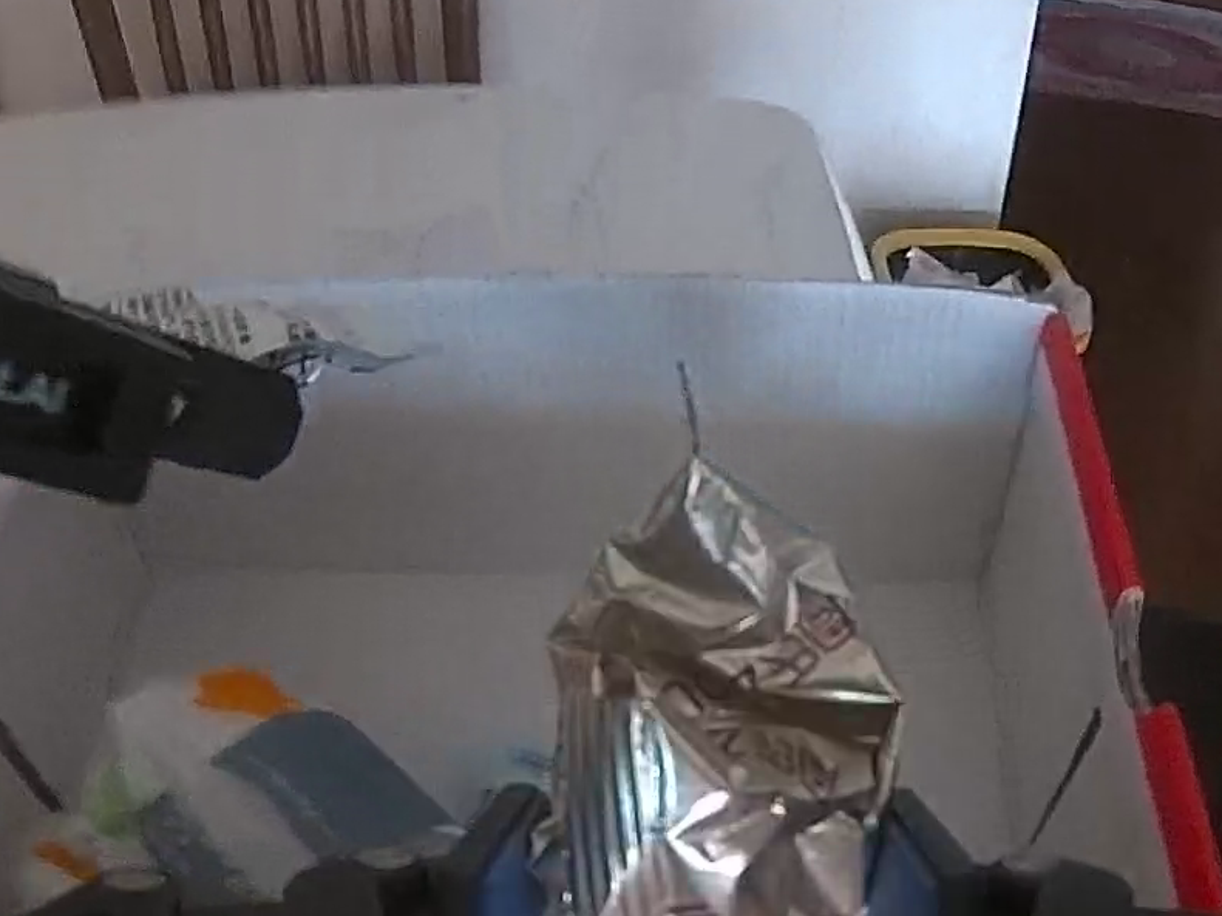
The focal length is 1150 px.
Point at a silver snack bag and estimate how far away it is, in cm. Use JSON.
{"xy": [726, 702], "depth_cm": 12.6}
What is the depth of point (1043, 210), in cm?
194.0
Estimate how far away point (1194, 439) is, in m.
1.56
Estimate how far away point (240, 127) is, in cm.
56.0
